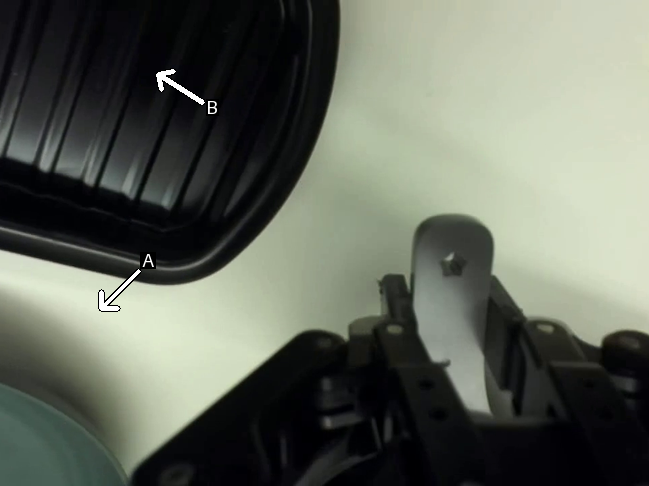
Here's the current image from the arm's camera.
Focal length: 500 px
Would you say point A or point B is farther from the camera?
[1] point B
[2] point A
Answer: [2] point A
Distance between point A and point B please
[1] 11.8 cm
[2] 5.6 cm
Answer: [1] 11.8 cm
